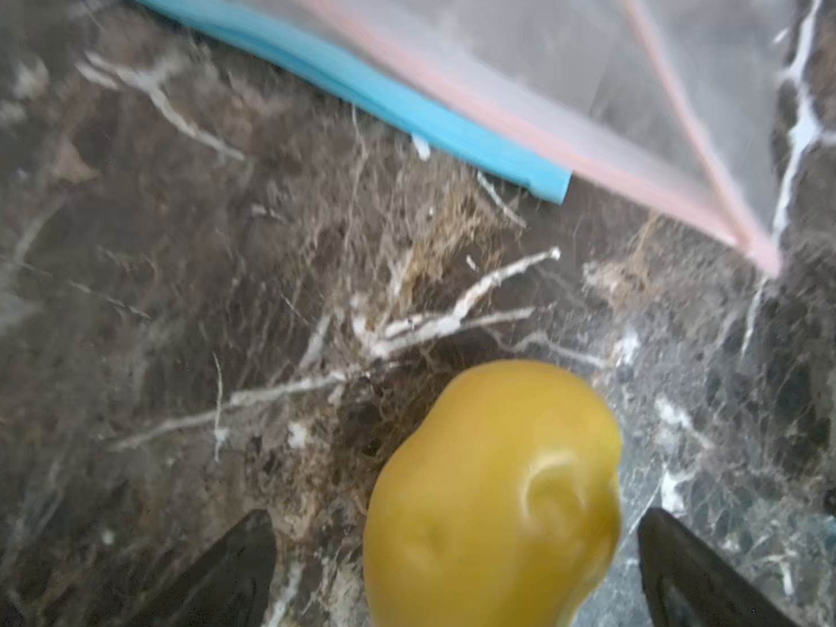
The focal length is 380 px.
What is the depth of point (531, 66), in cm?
16.1
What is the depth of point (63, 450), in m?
0.130
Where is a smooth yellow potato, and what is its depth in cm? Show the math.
Position in the image: (494, 515)
Opposite edges: (369, 507), (619, 507)
Apparent span = 619 − 369 = 250 px
True span ≈ 6.7 cm
Distance from the camera = focal length × true span / apparent span = 380 × 6.7 / 250 = 10.2 cm
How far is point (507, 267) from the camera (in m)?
0.151
